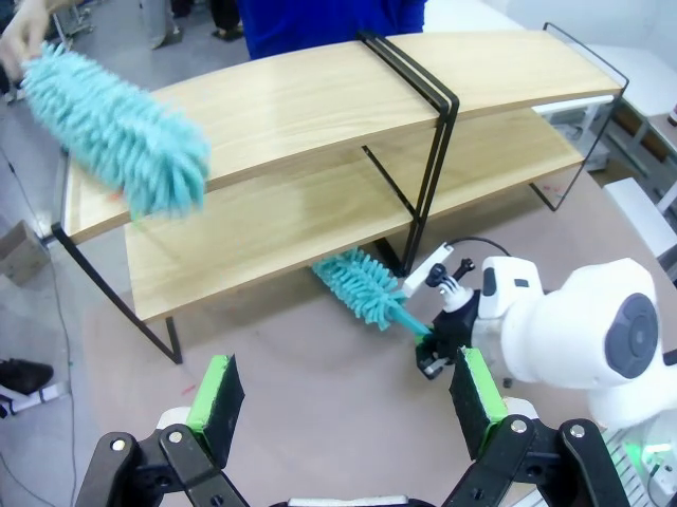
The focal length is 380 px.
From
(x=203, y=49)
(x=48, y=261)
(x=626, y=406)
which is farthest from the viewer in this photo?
(x=203, y=49)

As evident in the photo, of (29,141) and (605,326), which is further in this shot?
(29,141)

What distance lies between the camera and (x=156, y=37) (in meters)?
2.362

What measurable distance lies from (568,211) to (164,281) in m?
0.819

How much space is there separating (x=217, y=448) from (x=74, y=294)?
5.684 feet

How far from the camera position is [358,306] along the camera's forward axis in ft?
1.858

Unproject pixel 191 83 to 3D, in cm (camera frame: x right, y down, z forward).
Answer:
(-18.2, -21.8, 42.0)

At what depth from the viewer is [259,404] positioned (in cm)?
55.2

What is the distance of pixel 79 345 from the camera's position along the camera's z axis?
4.234 feet

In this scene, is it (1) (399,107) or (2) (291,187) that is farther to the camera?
(2) (291,187)

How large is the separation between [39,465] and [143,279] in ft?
4.306

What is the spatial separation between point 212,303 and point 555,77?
665 mm

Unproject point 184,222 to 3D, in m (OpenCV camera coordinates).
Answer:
(-0.226, -0.054, 0.532)

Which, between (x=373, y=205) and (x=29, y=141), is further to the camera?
(x=29, y=141)

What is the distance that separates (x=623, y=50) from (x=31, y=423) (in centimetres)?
345.7

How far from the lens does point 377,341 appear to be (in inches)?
23.95

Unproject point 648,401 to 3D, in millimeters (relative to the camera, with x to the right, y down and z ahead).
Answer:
(279, 129, 246)

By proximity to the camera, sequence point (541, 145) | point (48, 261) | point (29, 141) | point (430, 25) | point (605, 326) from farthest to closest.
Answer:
point (29, 141) → point (48, 261) → point (430, 25) → point (541, 145) → point (605, 326)

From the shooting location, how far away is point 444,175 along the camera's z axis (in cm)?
58.4

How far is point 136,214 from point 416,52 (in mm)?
402

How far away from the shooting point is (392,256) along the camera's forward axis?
692mm

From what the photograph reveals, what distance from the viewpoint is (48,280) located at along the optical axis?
1440 millimetres

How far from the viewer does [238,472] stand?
1.622 ft
